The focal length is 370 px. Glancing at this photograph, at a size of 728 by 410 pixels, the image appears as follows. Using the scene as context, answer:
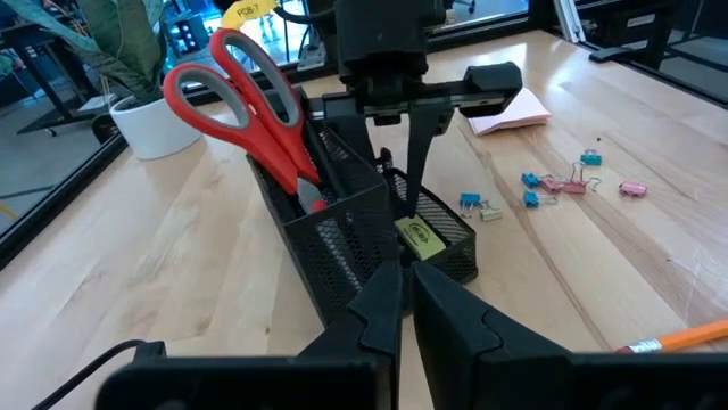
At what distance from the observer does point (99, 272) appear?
13.08 inches

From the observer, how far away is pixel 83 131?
3855 millimetres

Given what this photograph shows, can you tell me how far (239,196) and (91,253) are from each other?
15.1 centimetres

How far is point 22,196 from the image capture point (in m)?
2.88

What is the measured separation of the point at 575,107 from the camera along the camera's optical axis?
404mm

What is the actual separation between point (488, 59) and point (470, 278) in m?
0.46

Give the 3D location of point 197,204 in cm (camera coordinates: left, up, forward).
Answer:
(18.4, 0.4, 39.8)

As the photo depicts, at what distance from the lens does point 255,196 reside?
387mm

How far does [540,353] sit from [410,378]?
0.16 meters

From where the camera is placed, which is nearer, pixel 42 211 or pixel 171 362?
pixel 171 362

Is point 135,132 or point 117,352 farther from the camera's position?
point 135,132

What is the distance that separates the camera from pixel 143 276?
1.040 feet

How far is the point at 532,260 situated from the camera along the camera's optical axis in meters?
0.25

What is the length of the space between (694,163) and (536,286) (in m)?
0.19

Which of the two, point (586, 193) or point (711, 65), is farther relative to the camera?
point (711, 65)

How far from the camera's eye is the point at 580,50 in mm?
538

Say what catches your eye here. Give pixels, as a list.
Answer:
- red-handled scissors (251, 103)

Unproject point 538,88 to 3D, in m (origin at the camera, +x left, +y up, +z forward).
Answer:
(-0.217, 0.152, 0.463)
